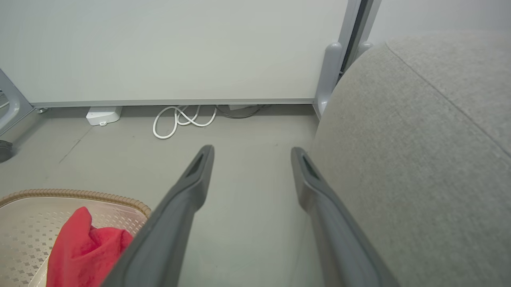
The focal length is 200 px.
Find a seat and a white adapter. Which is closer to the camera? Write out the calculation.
Seat: at (419, 159), depth ≈ 13.4 cm
White adapter: at (103, 115), depth ≈ 62.8 cm
Depths: 13.4 < 62.8
Closer to the camera: seat
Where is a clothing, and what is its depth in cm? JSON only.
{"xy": [84, 242], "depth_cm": 22.3}
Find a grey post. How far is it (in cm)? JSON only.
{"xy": [329, 75], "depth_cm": 53.4}
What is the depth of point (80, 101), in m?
0.593
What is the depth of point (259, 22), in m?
0.445
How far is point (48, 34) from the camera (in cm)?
45.3
